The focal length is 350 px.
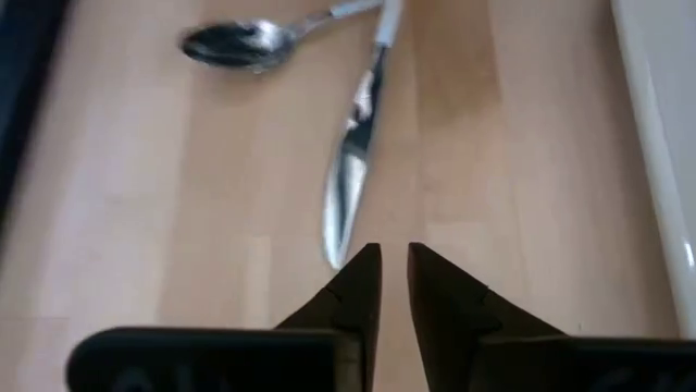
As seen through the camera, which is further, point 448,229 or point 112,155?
point 112,155

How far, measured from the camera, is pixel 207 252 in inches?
7.48

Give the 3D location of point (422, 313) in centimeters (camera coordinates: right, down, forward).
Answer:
(1.8, 2.8, 8.6)

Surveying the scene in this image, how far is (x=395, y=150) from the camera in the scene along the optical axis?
0.651ft

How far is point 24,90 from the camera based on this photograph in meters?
0.227

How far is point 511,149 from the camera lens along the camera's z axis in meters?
0.193

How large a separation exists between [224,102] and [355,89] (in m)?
0.081

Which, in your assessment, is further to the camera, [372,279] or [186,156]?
[186,156]

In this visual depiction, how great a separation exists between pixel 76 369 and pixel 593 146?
0.741 feet

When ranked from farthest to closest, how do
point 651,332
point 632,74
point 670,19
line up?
point 670,19 > point 632,74 > point 651,332

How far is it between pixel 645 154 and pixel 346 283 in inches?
7.00

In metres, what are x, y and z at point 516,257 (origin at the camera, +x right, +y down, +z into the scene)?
(0.083, 0.029, 0.176)

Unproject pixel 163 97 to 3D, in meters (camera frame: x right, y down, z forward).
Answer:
(-0.119, -0.065, 0.222)

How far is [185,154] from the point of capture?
0.209 meters

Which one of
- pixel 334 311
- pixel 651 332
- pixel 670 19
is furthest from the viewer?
pixel 670 19

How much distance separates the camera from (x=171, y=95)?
0.222m

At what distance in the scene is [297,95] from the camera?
21.4 centimetres

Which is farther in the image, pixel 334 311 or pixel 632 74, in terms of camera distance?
pixel 632 74

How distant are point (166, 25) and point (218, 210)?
0.143 m

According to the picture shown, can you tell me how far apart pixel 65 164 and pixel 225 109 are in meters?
0.104

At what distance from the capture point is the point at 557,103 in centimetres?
19.8

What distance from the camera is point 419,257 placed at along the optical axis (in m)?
0.093

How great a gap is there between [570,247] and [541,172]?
0.136ft
